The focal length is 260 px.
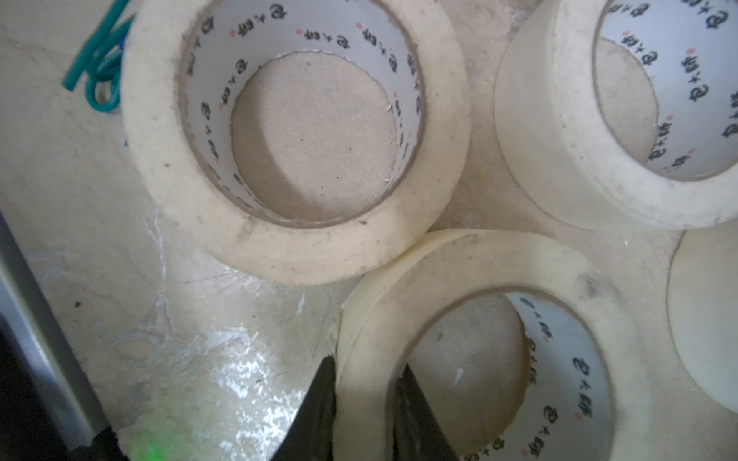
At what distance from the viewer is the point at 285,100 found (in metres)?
0.120

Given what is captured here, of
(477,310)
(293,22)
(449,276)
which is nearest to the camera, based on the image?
(449,276)

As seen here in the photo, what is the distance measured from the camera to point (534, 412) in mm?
116

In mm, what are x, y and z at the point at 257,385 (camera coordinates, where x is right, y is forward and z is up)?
(-49, 116, -67)

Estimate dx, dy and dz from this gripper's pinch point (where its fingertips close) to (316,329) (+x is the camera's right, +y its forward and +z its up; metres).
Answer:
(-0.023, 0.024, 0.006)

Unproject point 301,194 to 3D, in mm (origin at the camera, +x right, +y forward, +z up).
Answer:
(-30, 120, 14)

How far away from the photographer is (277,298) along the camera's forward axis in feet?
0.387

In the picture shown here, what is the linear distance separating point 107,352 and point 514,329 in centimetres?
18.6

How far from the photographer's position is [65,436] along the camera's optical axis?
0.349 ft

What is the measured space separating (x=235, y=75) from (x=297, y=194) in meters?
0.052

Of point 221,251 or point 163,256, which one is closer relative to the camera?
point 221,251

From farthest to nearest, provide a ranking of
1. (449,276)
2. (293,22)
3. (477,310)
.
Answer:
(477,310), (293,22), (449,276)

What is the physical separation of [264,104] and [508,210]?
12.7 cm

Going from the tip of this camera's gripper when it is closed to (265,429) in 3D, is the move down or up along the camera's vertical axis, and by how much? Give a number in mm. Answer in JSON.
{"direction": "down", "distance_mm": 35}

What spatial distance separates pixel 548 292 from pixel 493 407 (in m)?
0.075

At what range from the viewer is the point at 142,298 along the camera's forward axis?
11.2cm

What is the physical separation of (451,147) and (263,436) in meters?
0.140

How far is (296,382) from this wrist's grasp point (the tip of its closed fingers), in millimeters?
42

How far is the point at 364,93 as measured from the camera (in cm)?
12.3

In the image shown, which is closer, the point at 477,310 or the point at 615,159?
the point at 615,159

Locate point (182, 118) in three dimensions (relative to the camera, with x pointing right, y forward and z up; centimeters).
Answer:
(-5.9, 8.2, 3.2)

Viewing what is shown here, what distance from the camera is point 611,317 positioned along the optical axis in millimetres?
88

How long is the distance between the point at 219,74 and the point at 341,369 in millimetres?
108

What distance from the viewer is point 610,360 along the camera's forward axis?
87 millimetres

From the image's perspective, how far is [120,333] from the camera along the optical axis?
0.111m

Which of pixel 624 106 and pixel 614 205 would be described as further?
pixel 624 106

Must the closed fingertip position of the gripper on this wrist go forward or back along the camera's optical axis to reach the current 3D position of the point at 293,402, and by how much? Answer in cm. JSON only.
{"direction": "forward", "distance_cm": 2.2}
